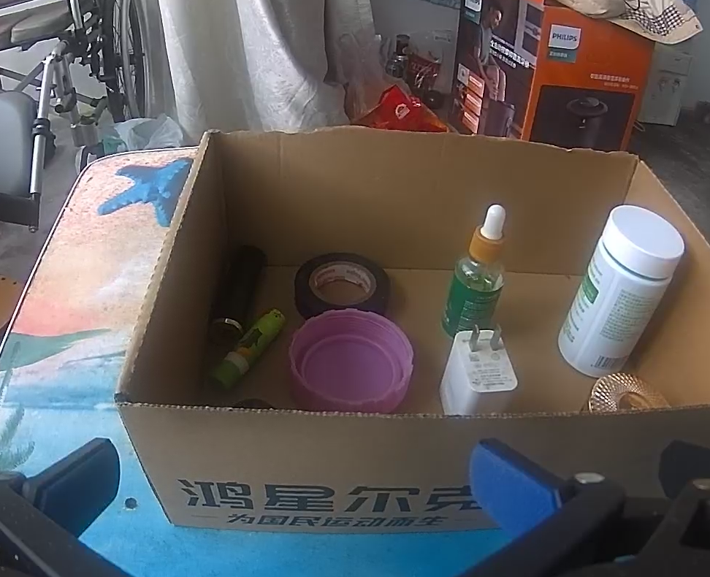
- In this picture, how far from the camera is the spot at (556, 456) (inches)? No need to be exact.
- 8 in.
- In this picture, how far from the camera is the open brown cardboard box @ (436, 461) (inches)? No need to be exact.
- 8 in.
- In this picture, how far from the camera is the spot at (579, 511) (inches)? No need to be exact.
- 3 in.
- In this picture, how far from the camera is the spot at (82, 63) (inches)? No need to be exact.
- 45 in.
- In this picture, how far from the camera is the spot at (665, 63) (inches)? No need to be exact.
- 75 in.
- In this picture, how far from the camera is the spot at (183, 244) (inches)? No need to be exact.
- 11 in.
